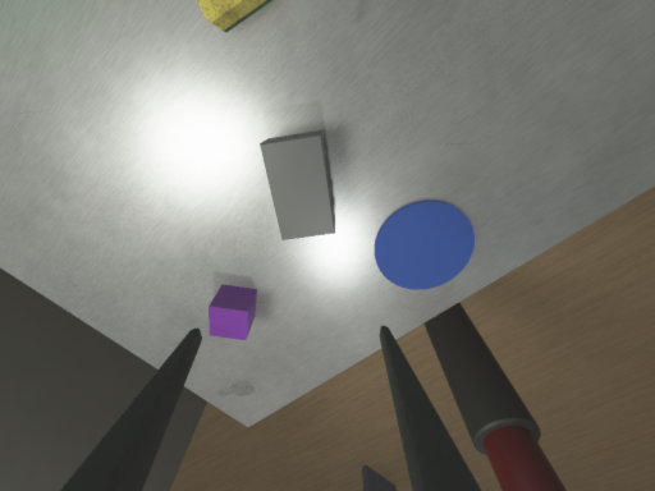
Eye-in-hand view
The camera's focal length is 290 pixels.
[request] Looking at this photo, what's the depth of the block near (x=299, y=184) (millimetres)? Return JSON.
[reply] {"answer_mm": 233}
[request] How long would a straight line from the spot at (x=406, y=306) to the spot at (x=99, y=338) be (millimetres)? Return JSON.
[reply] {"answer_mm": 553}
[request] Which of these two is further from the camera: the spot at (x=406, y=306), the spot at (x=250, y=197)? Return JSON.
[reply] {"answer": "spot at (x=406, y=306)"}
[request] Is the spot at (x=99, y=338) nearer to the point the photo was taken from than the coaster near (x=424, y=244)? Return JSON.
[reply] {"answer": false}
